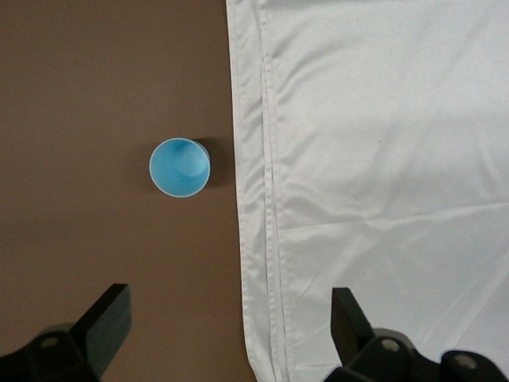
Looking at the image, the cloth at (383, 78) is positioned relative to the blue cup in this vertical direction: up.
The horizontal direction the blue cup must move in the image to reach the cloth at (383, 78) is right.
